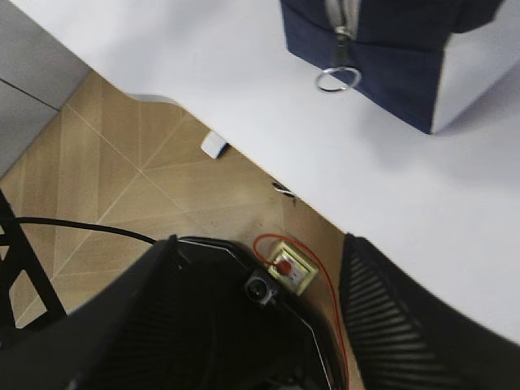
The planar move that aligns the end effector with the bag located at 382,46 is 0.075m right and 0.047m up.
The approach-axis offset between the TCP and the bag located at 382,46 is 0.143m.
